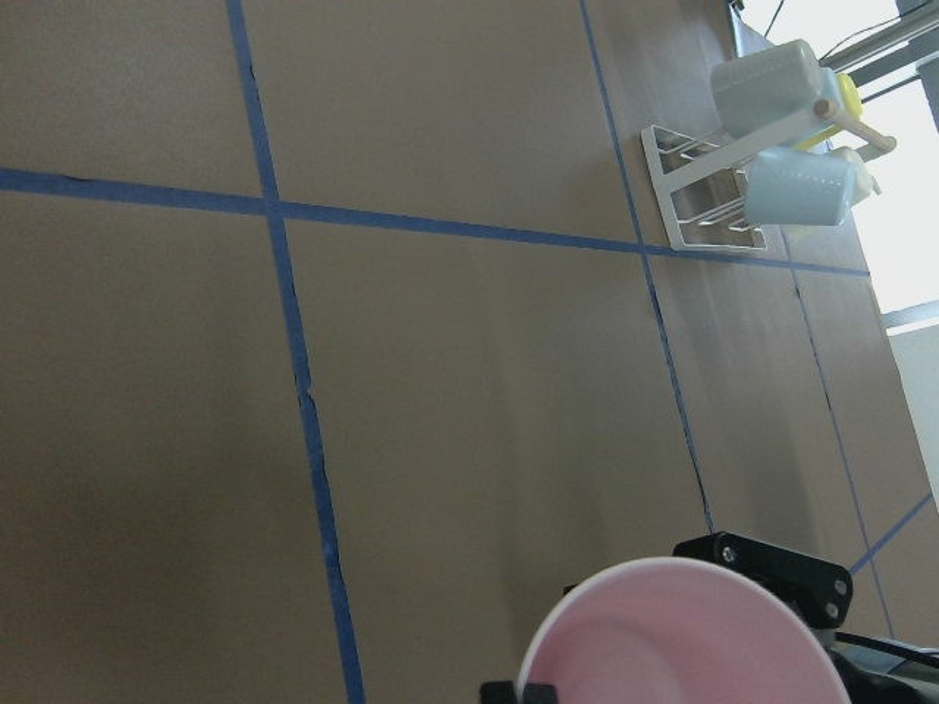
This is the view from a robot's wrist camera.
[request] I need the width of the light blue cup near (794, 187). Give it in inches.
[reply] 3
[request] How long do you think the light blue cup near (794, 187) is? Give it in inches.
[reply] 4
